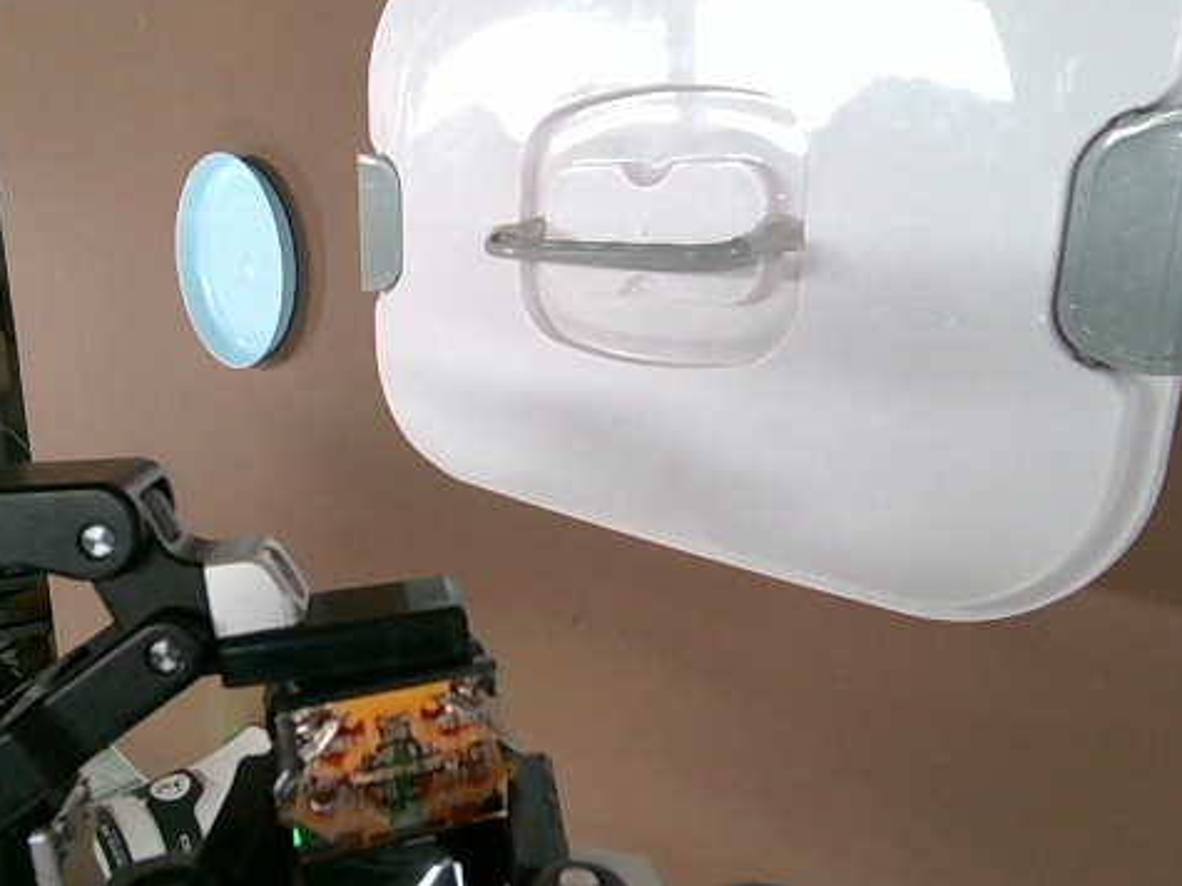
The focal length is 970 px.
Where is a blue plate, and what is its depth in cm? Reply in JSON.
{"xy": [235, 232], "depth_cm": 84.3}
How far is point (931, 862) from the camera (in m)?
0.478
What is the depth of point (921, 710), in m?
0.467
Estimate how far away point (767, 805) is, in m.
0.546
